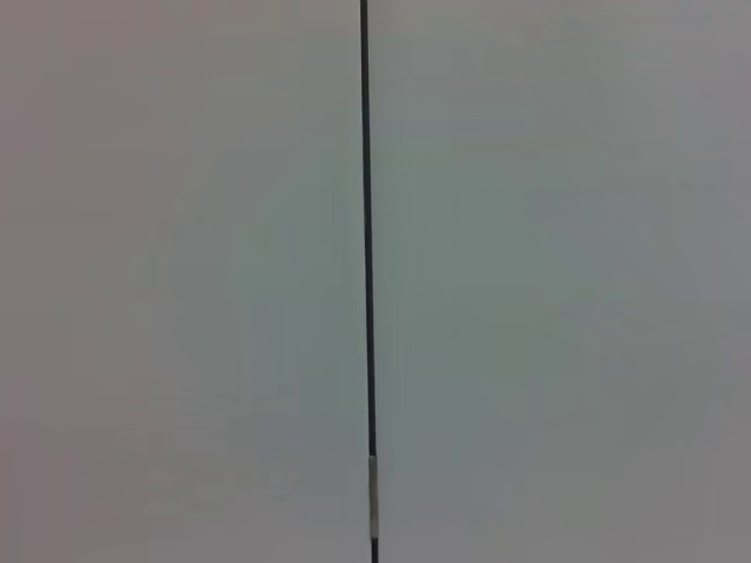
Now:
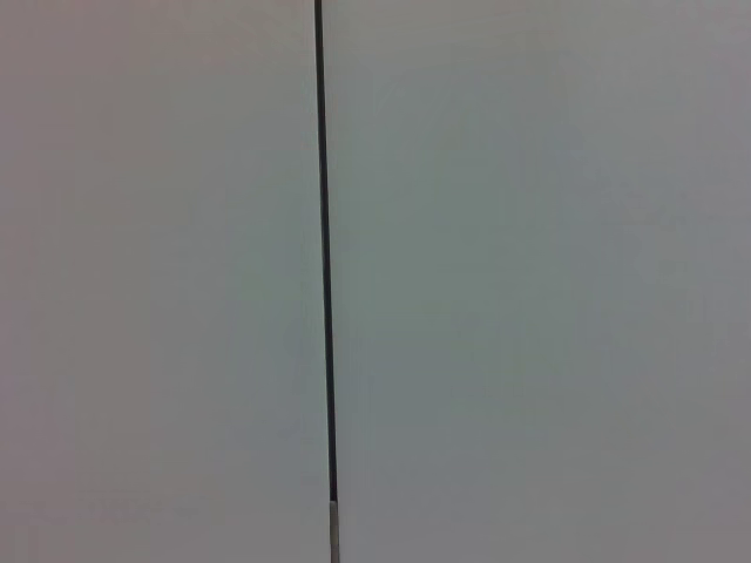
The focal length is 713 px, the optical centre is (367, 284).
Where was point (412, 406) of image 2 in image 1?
[450, 369]
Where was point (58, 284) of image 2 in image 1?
[112, 245]
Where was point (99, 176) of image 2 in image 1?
[151, 142]
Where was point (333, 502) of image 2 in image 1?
[372, 457]
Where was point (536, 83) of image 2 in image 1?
[577, 54]
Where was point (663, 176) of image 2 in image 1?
[701, 146]
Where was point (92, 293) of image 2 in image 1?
[144, 255]
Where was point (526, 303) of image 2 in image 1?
[563, 270]
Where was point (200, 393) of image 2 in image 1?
[245, 352]
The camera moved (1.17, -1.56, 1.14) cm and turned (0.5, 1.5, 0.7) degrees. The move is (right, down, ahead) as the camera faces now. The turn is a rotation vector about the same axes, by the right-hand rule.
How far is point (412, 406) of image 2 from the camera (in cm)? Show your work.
Match in image 1: (450, 369)
Lens distortion: small
Without the rotation = (450, 369) rotated by (-0.5, -1.5, -0.7) degrees = (432, 374)
Shift in y = 374 - 406 = -32 px
Pixels from centre = 374 - 284 = 90 px
Depth = (focal length * move down - pixels from centre * move ahead) / shift = (713 * (-1.56) - 90 * 1.14) / (-32) = (-1112.28 - 102.6) / (-32) = -1214.88 / (-32) = 38.0 cm
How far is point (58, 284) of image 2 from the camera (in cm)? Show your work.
Match in image 1: (112, 245)
Lens distortion: small
Without the rotation = (112, 245) rotated by (-0.5, -1.5, -0.7) degrees = (90, 254)
Shift in x = 90 - 58 = 32 px
Pixels from centre = 90 - 367 = -277 px
Depth = (focal length * move right - pixels from centre * move ahead) / shift = (713 * 1.17 - (-277) * 1.14) / 32 = (834.21 - (-315.78)) / 32 = 1149.99 / 32 = 35.9 cm
